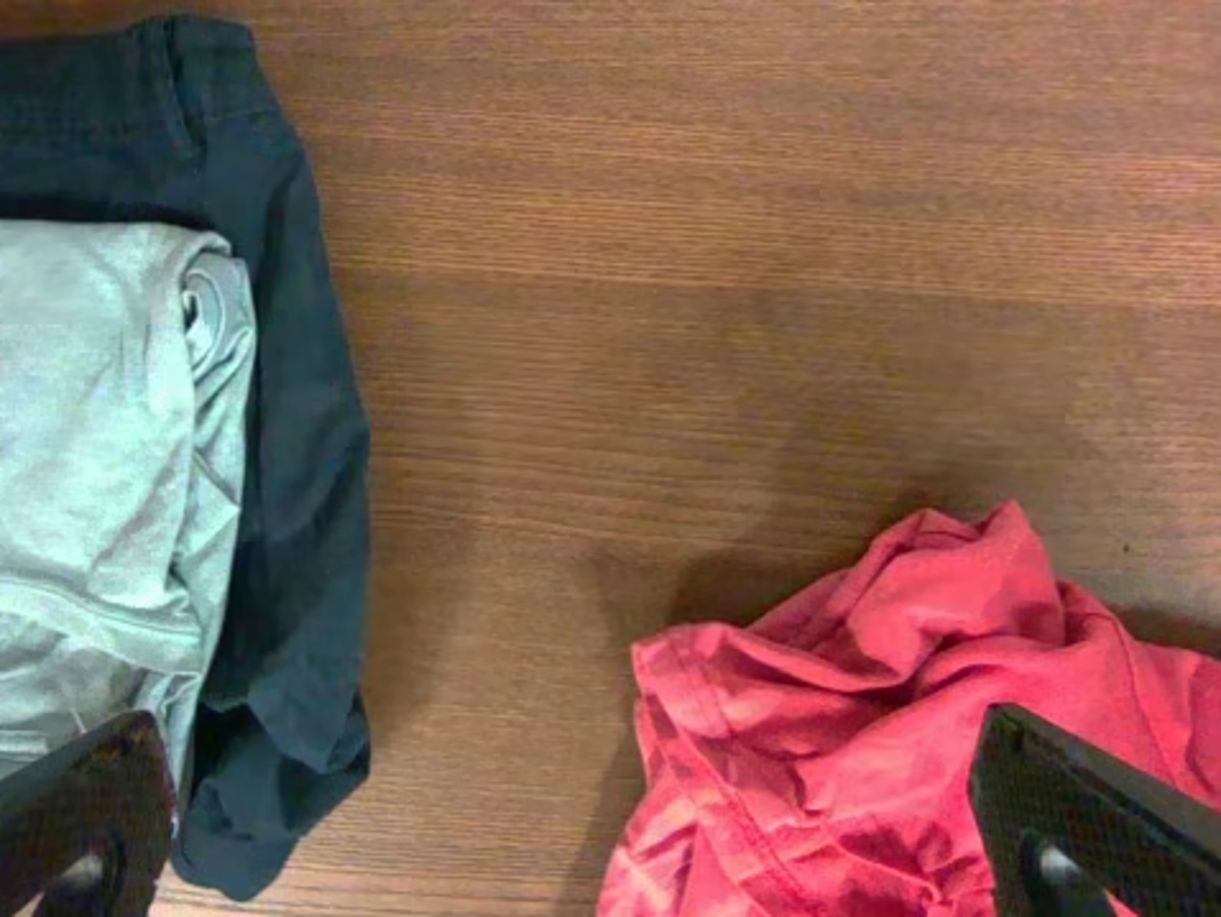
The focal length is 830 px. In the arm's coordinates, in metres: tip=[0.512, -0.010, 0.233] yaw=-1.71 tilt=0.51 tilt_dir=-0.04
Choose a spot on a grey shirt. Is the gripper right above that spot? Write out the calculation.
Grey shirt: pixel (3, 358)
Going straight down, the gripper lands at: (606, 572)
Offset right in the image ~ -0.216 m
Offset up in the image ~ 0.077 m
Image right, in the arm's axes = (cos(yaw), sin(yaw)) = (cos(-1.71), sin(-1.71)) = (-0.139, -0.990)
Image up, in the arm's axes = (-sin(yaw), cos(yaw)) = (0.990, -0.139)
Move = offset right * image right + offset up * image up = -0.216 * (-0.139, -0.990) + 0.077 * (0.990, -0.139) = (0.106, 0.203) m
New position = tip + move = (0.512, -0.010) + (0.106, 0.203) = (0.618, 0.193) m
Length of the move = sqrt(0.106**2 + 0.203**2) = 0.229 m
Lined up (within 0.02 m)? 0.229 >= 0.02, so no
